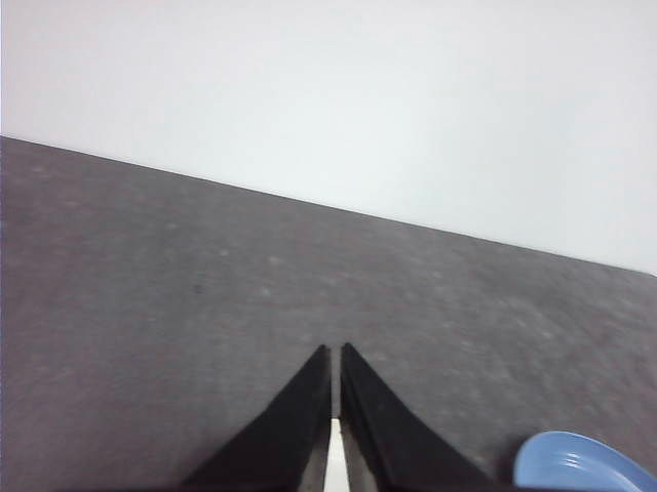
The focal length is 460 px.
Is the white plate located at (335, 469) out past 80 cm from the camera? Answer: no
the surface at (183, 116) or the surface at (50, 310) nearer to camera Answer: It looks like the surface at (50, 310) is nearer.
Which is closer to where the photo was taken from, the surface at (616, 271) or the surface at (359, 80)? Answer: Should be the surface at (359, 80).
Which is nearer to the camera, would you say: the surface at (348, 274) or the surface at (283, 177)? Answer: the surface at (348, 274)
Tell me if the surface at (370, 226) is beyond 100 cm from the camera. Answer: no
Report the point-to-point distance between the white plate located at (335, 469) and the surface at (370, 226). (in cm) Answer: Just about 47.9 cm.
